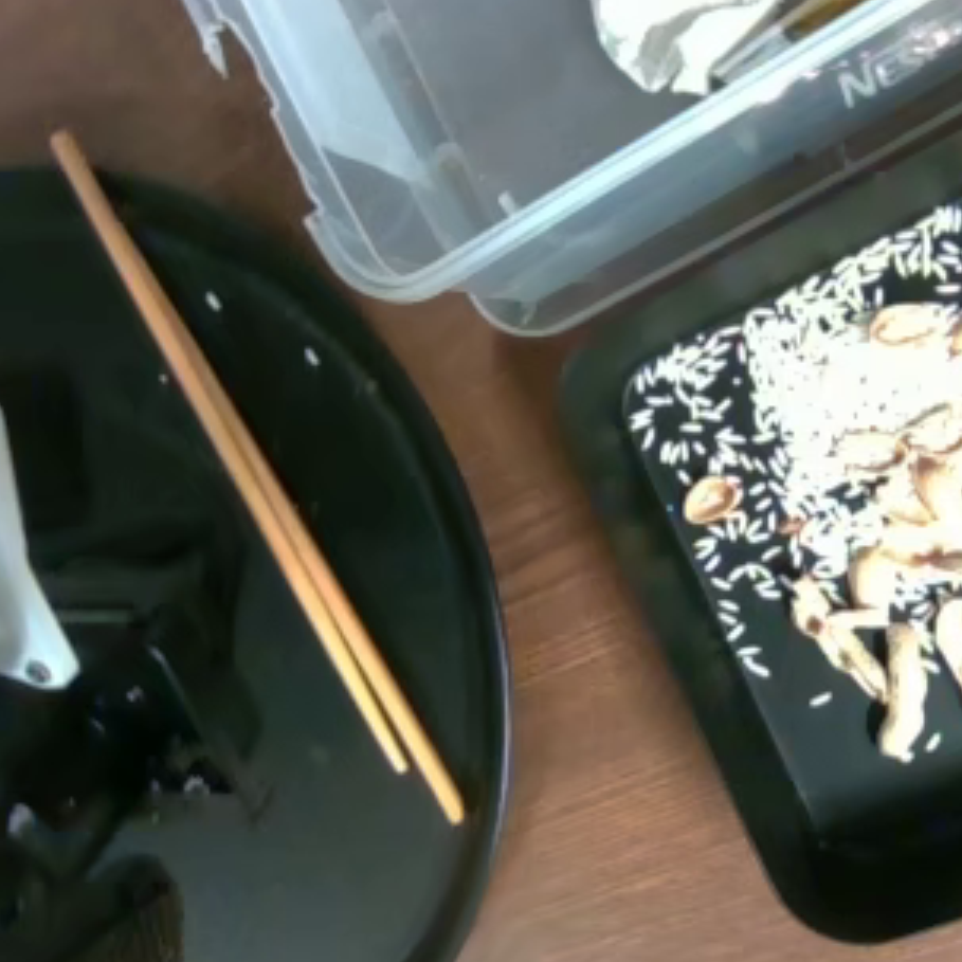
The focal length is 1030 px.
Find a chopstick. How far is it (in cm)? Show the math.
Location: (312, 582)
Endpoints: (52, 138), (452, 824)
Apparent span = √((452 − 52)² + (824 − 138)²) = 794 px
Physical span ≈ 27.1 cm
Depth = focal length × physical span / apparent span = 1030 × 27.1 / 794 = 35.2 cm
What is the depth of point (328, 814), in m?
0.37
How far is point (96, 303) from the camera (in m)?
0.37
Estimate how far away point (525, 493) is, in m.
0.34
